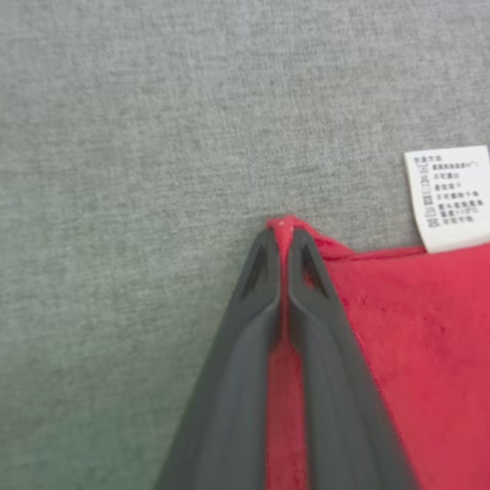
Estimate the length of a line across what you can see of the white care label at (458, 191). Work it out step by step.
Actual size ≈ 2.9 cm
Opposite edges: (450, 148), (470, 246)
Apparent size = √((470 - 450)² + (246 - 148)²) = 100 px
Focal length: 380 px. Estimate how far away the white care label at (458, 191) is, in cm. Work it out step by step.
Distance = focal length × actual size / apparent size = 380 × 2.9 / 100 = 11.0 cm
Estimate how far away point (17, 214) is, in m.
0.090
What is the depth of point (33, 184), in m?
0.091
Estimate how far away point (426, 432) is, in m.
0.095
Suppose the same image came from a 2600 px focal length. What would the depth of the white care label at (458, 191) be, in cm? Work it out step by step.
Distance = focal length × actual size / apparent size = 2600 × 2.9 / 100 = 75.4 cm
